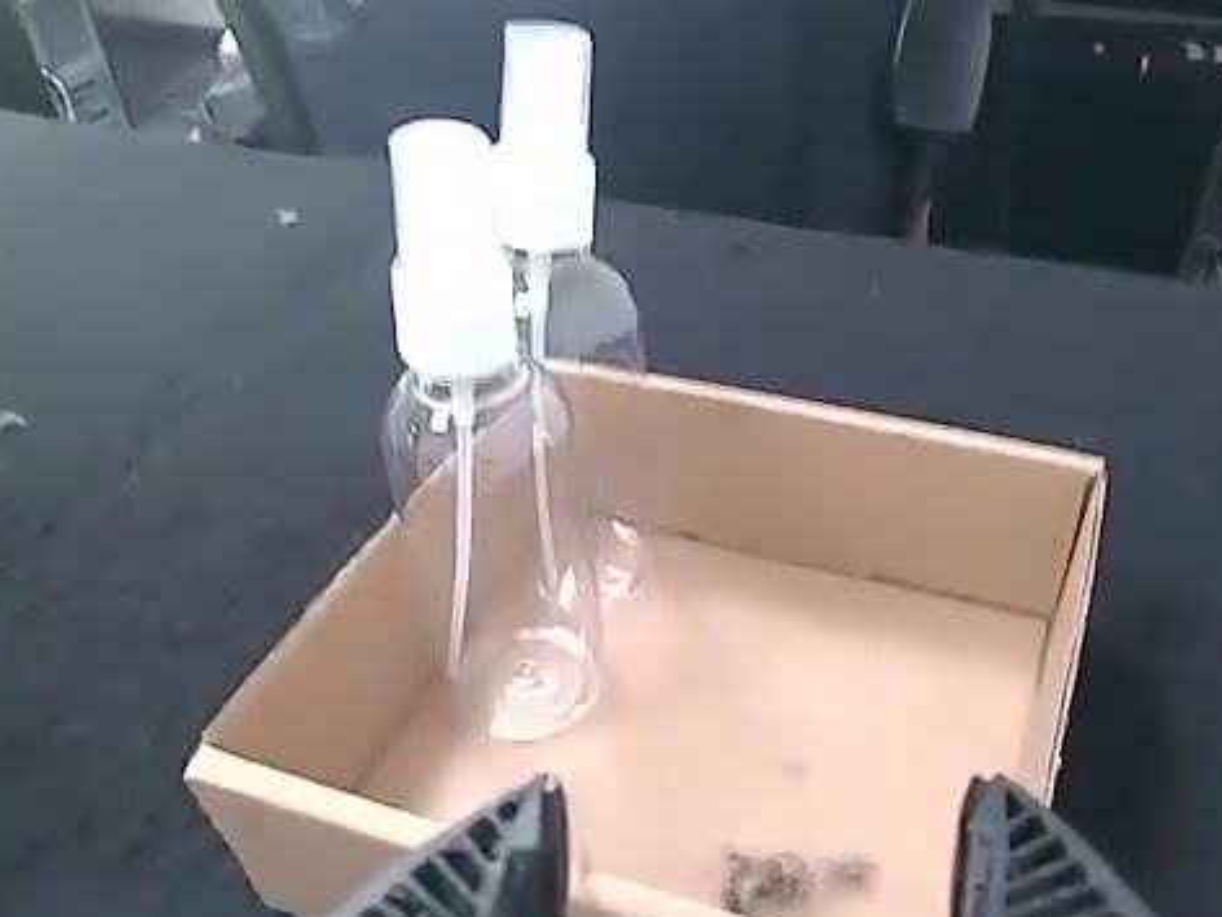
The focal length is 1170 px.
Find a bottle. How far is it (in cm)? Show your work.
Location: (480, 441)
Endpoints: (385, 448), (567, 413)
Span in pixels = sqrt((567 - 385)^2 + (448 - 413)^2) = 185 px
Physical span ≈ 4.0 cm
Distance = focal length * physical span / span in pixels = 1170 * 4.0 / 185 = 25.3 cm
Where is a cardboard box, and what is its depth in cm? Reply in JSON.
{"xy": [847, 635], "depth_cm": 29.5}
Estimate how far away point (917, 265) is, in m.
0.41
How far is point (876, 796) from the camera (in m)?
0.26
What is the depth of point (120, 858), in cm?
27.0
